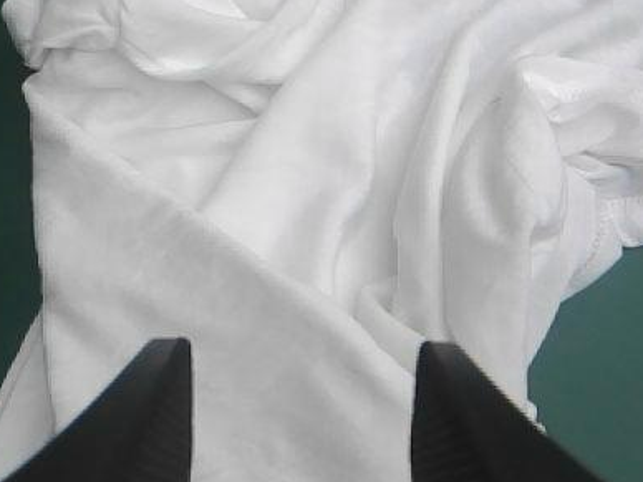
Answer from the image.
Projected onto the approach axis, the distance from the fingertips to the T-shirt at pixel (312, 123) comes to 20.4 centimetres.
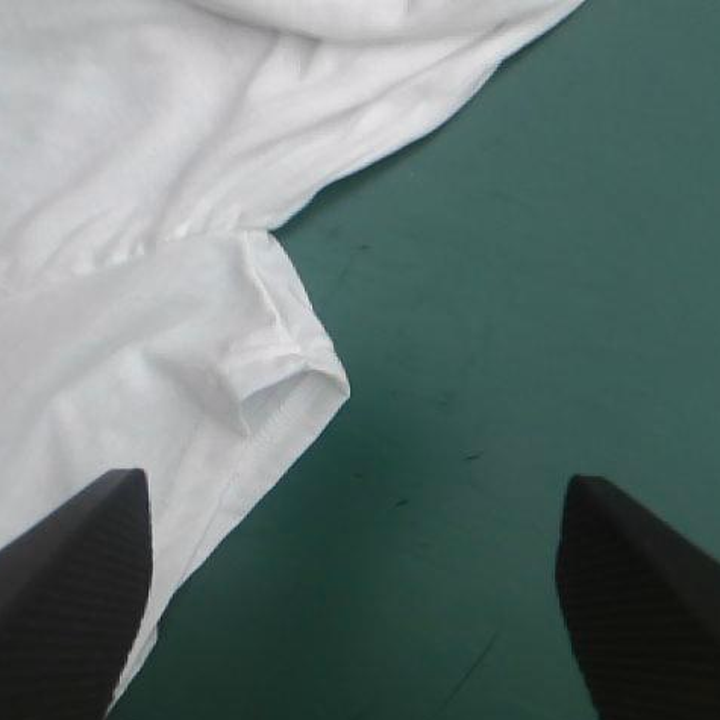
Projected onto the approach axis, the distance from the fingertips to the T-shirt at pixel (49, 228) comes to 17.0 centimetres.
